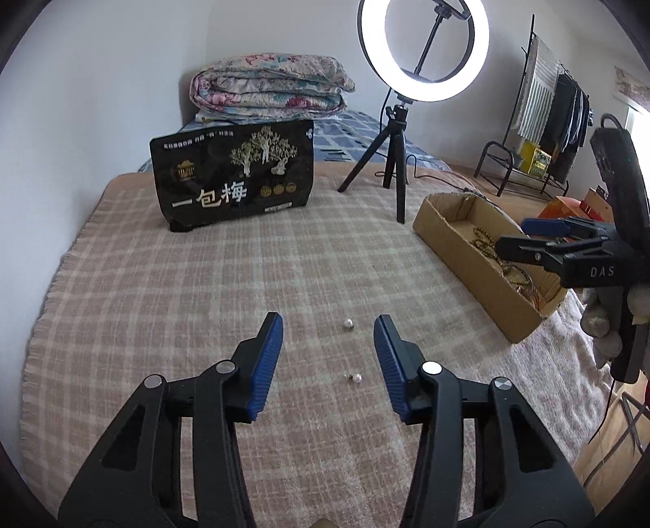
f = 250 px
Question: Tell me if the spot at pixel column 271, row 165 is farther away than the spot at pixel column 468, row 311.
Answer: Yes.

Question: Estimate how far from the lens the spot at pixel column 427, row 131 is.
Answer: About 171.3 cm.

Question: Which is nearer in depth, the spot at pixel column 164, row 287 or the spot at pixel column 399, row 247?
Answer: The spot at pixel column 164, row 287.

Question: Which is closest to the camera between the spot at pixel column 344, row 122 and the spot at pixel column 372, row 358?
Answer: The spot at pixel column 372, row 358.

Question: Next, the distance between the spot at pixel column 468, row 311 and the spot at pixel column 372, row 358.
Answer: About 15.3 cm.

